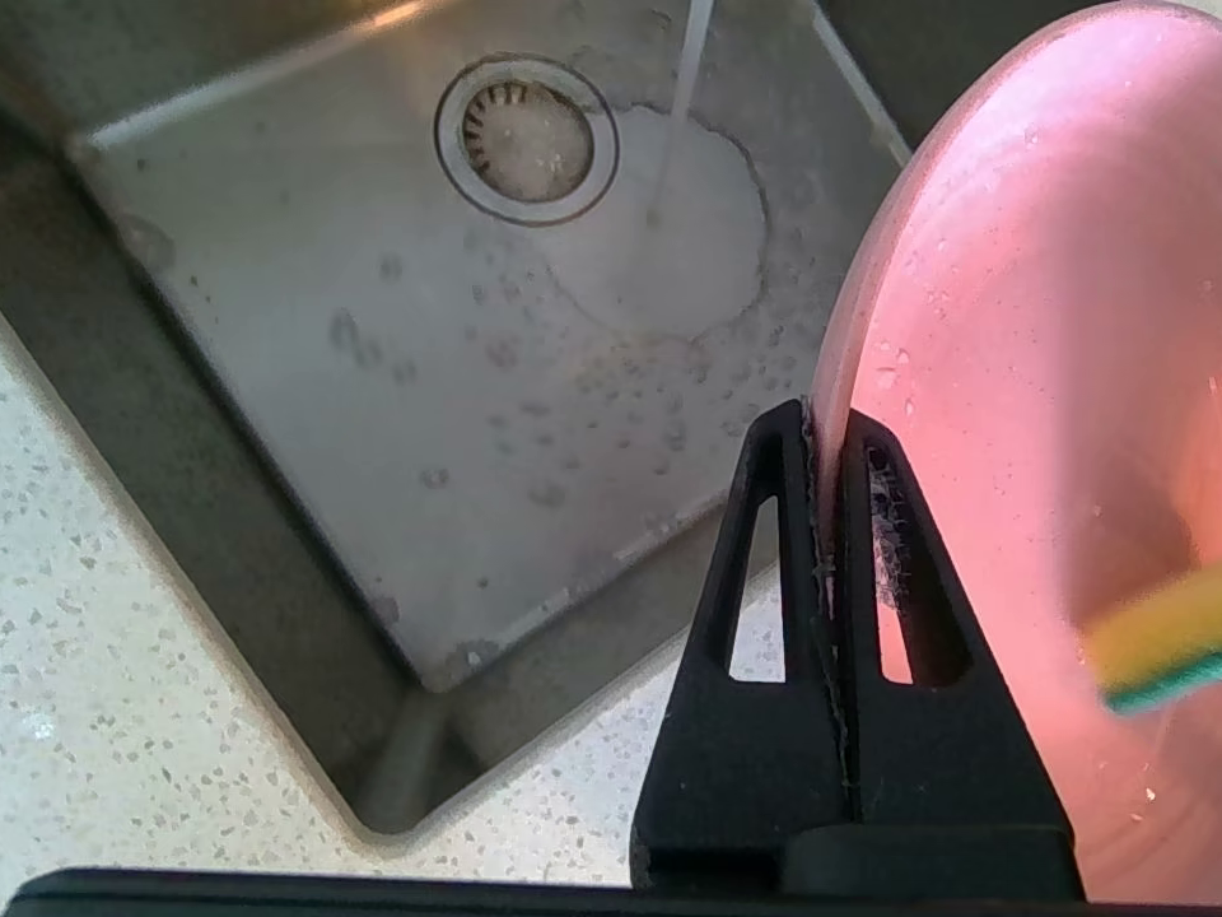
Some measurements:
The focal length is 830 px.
Prompt: Would the round strainer drain near (527,144) go between two walls 20 centimeters apart?
Response: Yep.

Prompt: Roughly how far is the round strainer drain near (527,144) from the pink plate near (1110,345) in the actual scene?
Response: ~43.0 centimeters.

Prompt: Depth reading at the pink plate?
Response: ~20.0 centimeters.

